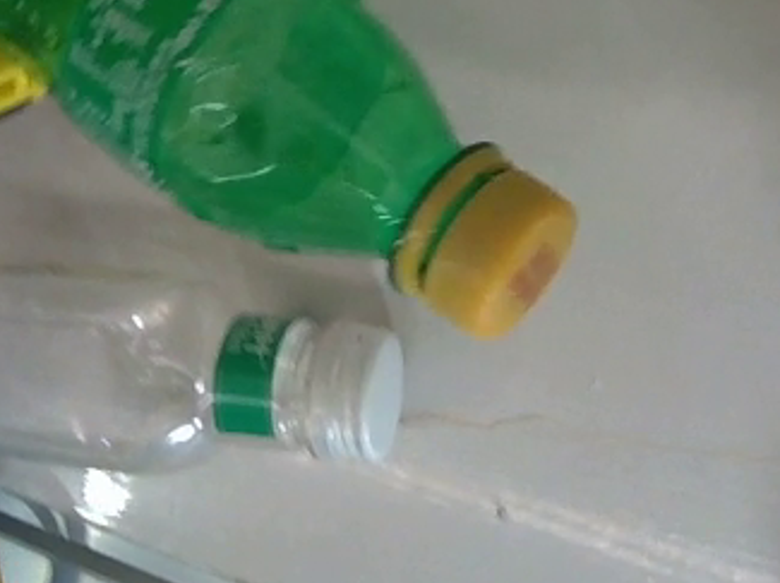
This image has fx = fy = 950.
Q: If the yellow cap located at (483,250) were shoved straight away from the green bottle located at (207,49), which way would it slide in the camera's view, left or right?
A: Right.
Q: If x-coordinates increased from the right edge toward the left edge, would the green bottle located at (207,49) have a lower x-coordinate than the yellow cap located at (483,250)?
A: No.
